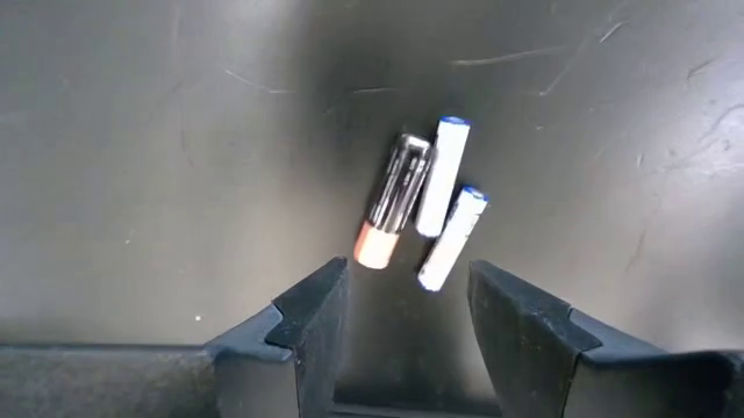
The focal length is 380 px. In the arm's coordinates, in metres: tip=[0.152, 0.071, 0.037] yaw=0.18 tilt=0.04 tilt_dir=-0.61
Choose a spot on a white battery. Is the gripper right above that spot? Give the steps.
White battery: at (471, 203)
Where the gripper would land: (401, 234)
Gap right in the image ≈ 0.025 m
Gap up in the image ≈ 0.011 m
Image right, in the arm's axes = (cos(yaw), sin(yaw)) = (cos(0.18), sin(0.18)) = (0.984, 0.179)
Image up, in the arm's axes = (-sin(yaw), cos(yaw)) = (-0.179, 0.984)
Move = gap right × image right + gap up × image up = 0.025 × (0.984, 0.179) + 0.011 × (-0.179, 0.984) = (0.023, 0.015) m
Target = tip + move = (0.152, 0.071) + (0.023, 0.015) = (0.175, 0.086) m
Length of the move = √(0.023² + 0.015²) = 0.027 m
Lined up (within 0.02 m)? 0.027 ≥ 0.02, so no
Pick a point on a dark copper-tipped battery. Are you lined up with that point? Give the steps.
Dark copper-tipped battery: at (412, 156)
Where the gripper would land: (401, 234)
Gap right in the image ≈ 0.003 m
Gap up in the image ≈ 0.028 m
Image right, in the arm's axes = (cos(yaw), sin(yaw)) = (cos(0.18), sin(0.18)) = (0.984, 0.179)
Image up, in the arm's axes = (-sin(yaw), cos(yaw)) = (-0.179, 0.984)
Move = gap right × image right + gap up × image up = 0.003 × (0.984, 0.179) + 0.028 × (-0.179, 0.984) = (-0.002, 0.028) m
Target = tip + move = (0.152, 0.071) + (-0.002, 0.028) = (0.150, 0.099) m
Length of the move = √((-0.002)² + 0.028²) = 0.028 m
Lined up (within 0.02 m)? 0.028 ≥ 0.02, so no
